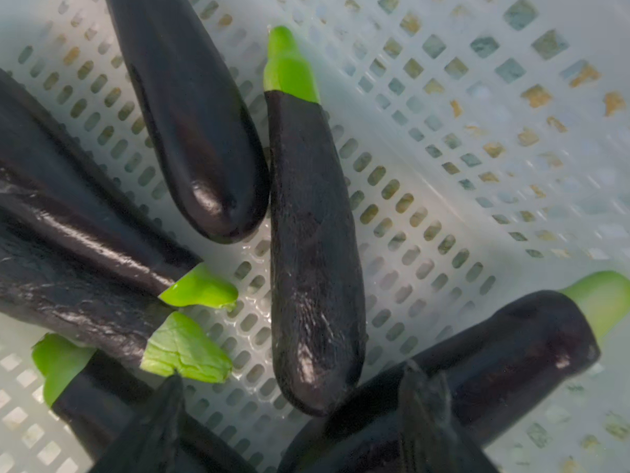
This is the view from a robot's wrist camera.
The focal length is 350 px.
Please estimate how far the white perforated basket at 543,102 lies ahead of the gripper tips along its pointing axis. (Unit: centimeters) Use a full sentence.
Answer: The white perforated basket at 543,102 lies ahead of the gripper tips, along the gripper axis, by 4.9 cm.
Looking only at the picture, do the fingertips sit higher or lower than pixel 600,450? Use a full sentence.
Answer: In the picture, the fingertips appear higher than pixel 600,450.
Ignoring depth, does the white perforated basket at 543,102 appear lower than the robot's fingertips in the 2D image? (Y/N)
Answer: N.
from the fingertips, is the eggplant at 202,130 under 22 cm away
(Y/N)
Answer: Y
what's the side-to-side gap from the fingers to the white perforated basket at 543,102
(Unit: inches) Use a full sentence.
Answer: The lateral move that lines the hand up with the white perforated basket at 543,102 is 3.2 in to the right.
